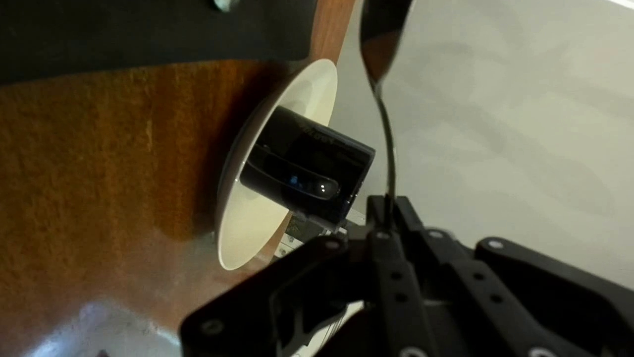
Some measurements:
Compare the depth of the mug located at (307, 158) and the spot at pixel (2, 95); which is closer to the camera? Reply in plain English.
That would be the spot at pixel (2, 95).

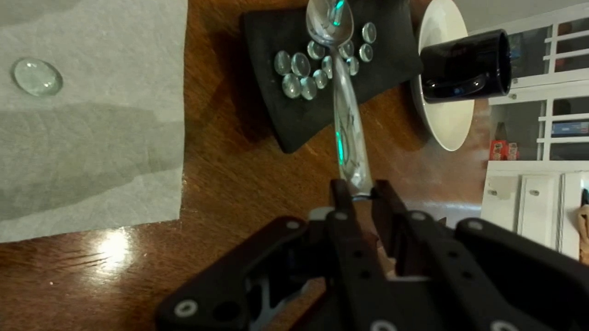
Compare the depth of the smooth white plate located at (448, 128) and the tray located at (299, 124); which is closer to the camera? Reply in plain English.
That would be the tray.

